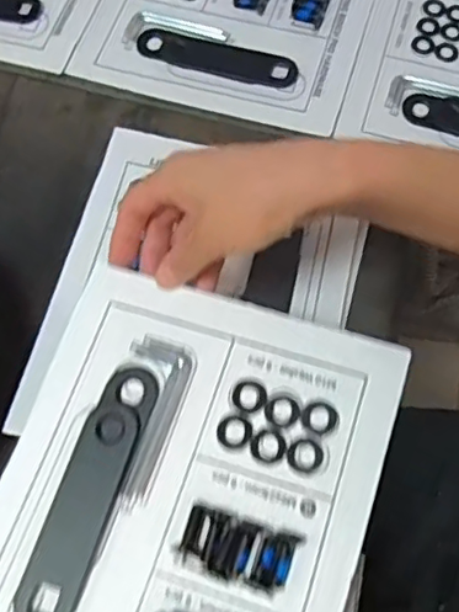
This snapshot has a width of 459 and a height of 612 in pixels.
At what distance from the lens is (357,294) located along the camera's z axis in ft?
1.547

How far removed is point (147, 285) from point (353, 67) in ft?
0.887

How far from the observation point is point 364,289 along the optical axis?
0.470 meters

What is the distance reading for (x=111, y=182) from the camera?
50.1cm

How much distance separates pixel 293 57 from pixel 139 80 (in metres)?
0.127

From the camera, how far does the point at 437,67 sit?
1.764 ft

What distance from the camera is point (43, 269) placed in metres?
0.504

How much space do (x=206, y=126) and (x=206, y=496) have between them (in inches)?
11.71

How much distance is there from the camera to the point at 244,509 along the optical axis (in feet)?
1.194

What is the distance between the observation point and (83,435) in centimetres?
38.3

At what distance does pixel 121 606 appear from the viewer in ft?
1.165

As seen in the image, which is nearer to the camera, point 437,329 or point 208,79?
point 208,79

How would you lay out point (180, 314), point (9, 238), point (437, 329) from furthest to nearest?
point (437, 329)
point (9, 238)
point (180, 314)

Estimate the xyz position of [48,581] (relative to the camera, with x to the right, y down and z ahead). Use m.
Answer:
(-0.088, 0.134, 0.362)

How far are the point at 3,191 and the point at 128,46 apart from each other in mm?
158

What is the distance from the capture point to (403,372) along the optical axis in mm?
377

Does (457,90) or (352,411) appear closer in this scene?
(352,411)

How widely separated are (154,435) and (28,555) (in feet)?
0.274

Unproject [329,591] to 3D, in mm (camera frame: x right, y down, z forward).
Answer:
(50, 138, 347)

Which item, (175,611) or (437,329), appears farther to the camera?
(437,329)

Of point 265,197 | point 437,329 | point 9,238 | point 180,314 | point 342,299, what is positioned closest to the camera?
point 265,197

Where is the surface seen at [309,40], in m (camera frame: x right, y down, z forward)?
(0.068, -0.223, 0.558)

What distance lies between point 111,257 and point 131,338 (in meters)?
0.050
